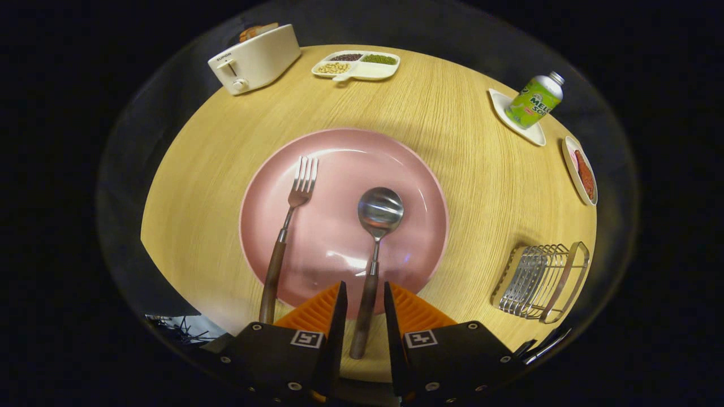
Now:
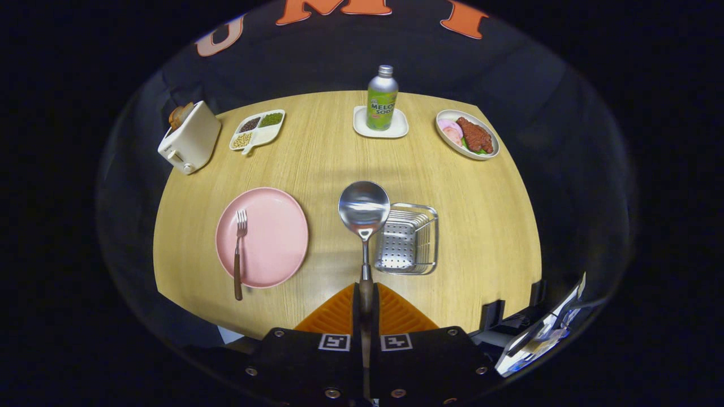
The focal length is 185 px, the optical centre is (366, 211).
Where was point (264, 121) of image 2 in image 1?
[369, 58]
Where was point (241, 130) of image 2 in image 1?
[332, 59]
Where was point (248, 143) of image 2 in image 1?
[342, 72]
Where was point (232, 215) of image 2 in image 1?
[290, 161]
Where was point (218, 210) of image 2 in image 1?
[262, 148]
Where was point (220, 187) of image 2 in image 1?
[279, 117]
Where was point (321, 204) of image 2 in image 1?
[452, 193]
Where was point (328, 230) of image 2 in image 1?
[452, 239]
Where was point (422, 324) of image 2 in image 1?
on the gripper
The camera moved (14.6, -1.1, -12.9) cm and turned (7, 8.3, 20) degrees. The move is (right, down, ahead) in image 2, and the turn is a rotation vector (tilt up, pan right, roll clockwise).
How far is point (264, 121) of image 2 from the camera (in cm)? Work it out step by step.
In image 1: (369, 58)
Lens distortion: too large to triangulate
Depth ~ 41.0 cm
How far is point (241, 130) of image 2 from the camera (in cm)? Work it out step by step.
In image 1: (332, 59)
Lens distortion: too large to triangulate
Depth ~ 40.2 cm
